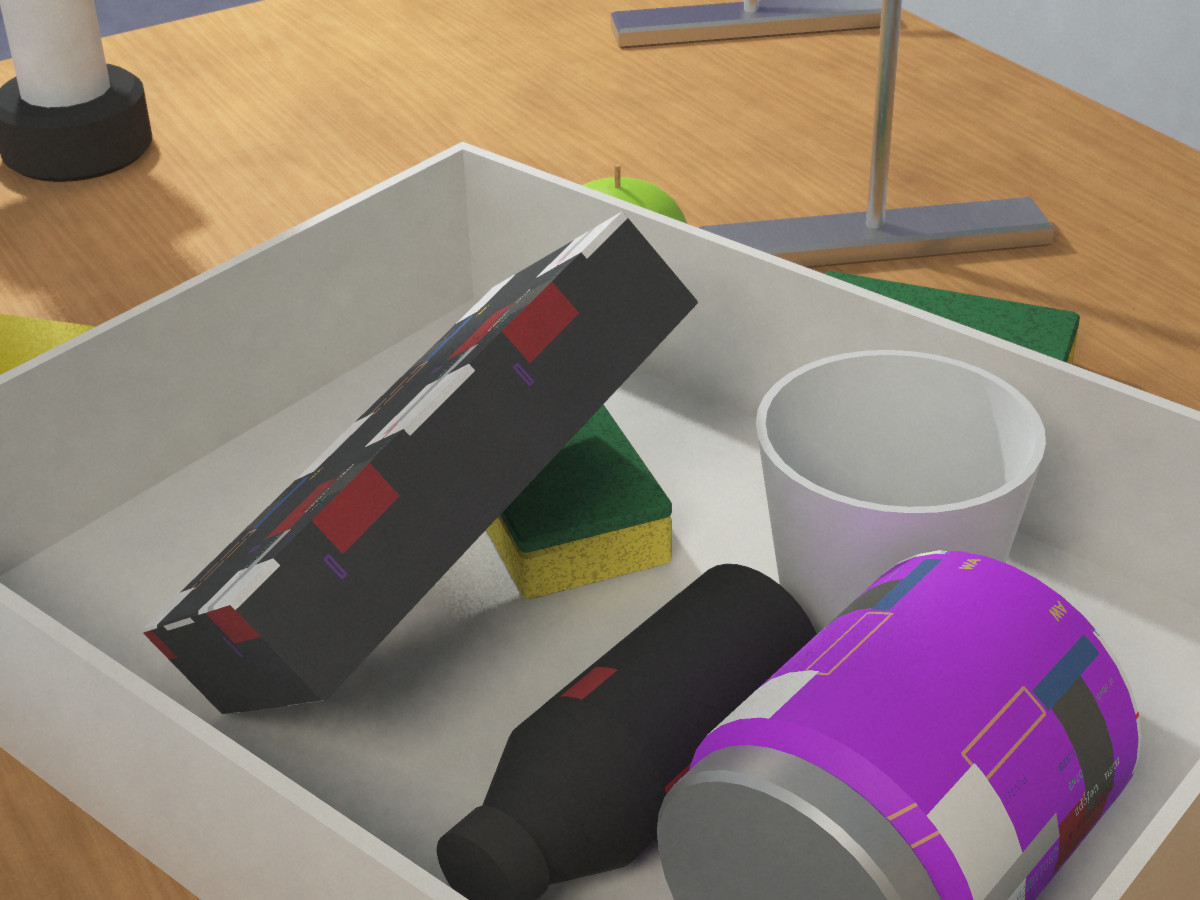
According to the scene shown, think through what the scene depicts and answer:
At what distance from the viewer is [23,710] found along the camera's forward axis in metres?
0.539

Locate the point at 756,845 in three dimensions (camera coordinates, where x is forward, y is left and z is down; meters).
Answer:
(0.440, -0.039, 0.098)

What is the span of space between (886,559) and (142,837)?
0.233m

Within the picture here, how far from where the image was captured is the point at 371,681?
0.585 metres

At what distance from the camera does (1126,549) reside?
2.015 ft

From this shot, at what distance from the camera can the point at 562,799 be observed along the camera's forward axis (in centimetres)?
48.5

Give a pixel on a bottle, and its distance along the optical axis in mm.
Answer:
(621, 739), 494 mm

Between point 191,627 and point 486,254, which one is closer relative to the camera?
point 191,627

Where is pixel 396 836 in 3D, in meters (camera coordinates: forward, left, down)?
(0.530, 0.060, 0.115)

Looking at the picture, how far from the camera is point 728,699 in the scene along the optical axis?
1.696 feet

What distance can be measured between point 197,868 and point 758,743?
0.171 metres

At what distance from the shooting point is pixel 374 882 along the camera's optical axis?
43.5 cm

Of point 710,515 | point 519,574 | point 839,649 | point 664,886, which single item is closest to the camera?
point 839,649

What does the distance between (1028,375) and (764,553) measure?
0.111 meters

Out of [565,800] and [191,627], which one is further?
[191,627]

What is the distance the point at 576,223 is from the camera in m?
0.720

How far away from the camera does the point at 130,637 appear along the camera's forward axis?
1.987ft

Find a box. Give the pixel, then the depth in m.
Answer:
(420, 475), 0.515 m

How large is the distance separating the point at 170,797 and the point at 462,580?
158 millimetres
